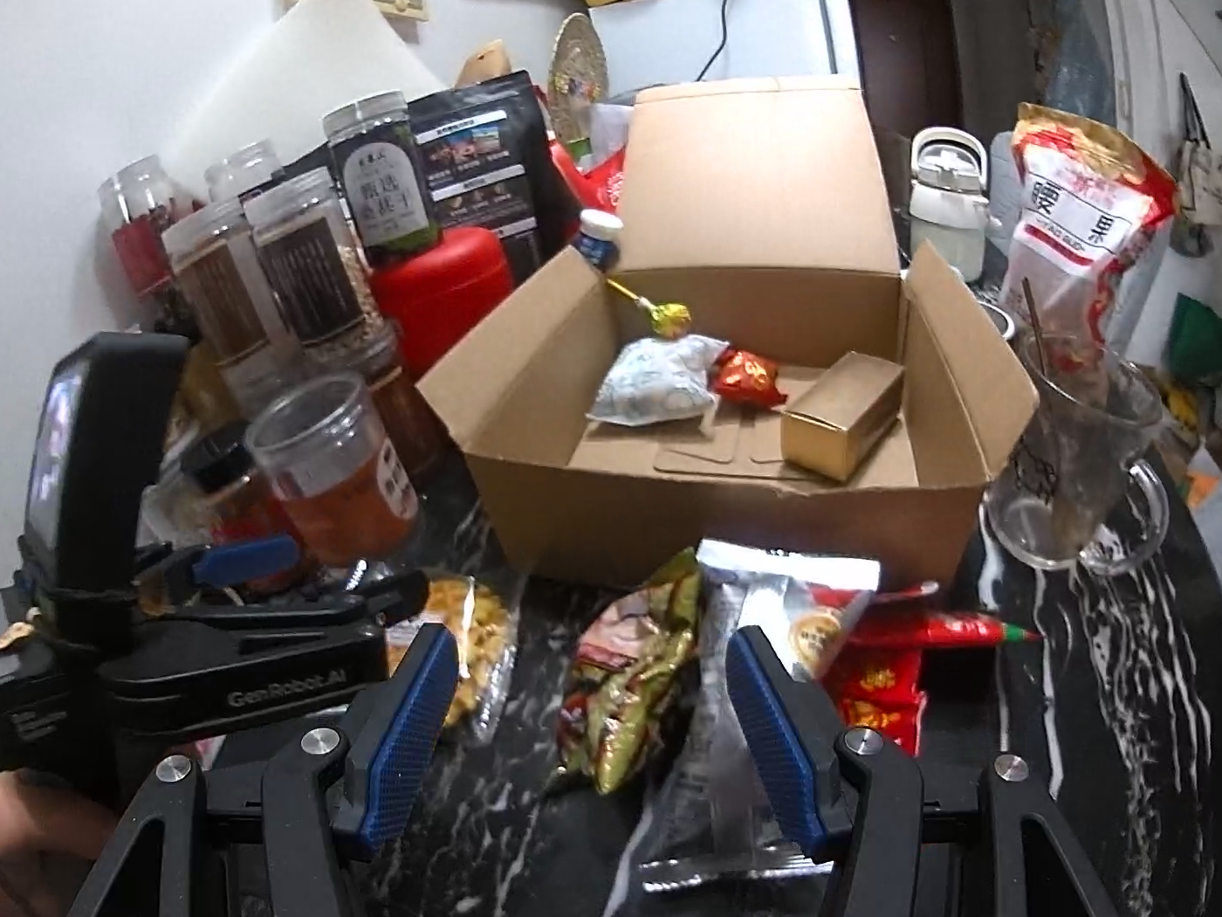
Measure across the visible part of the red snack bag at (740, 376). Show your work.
Real size ≈ 4.6 cm
Endpoints: (714, 369), (776, 386)
Size in the image = √((776 − 714)² + (386 − 369)²) = 64 px
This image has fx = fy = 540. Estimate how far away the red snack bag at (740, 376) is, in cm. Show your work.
Distance from the camera = focal length × real size ÷ size in the image = 540 × 4.6 ÷ 64 = 38.8 cm
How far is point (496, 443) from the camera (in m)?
0.277
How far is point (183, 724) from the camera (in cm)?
9.2
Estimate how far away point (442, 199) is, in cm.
38.6
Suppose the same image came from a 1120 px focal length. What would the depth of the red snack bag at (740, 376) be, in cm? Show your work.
Distance from the camera = focal length × real size ÷ size in the image = 1120 × 4.6 ÷ 64 = 80.5 cm
